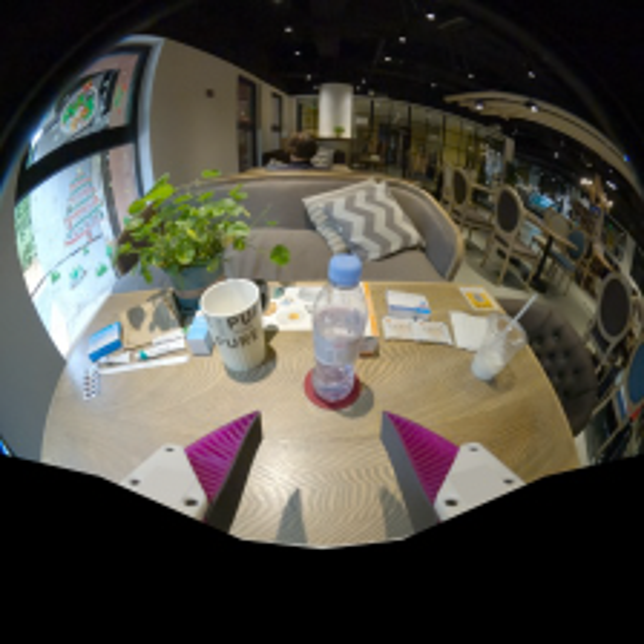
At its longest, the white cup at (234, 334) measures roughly 14.2 centimetres.
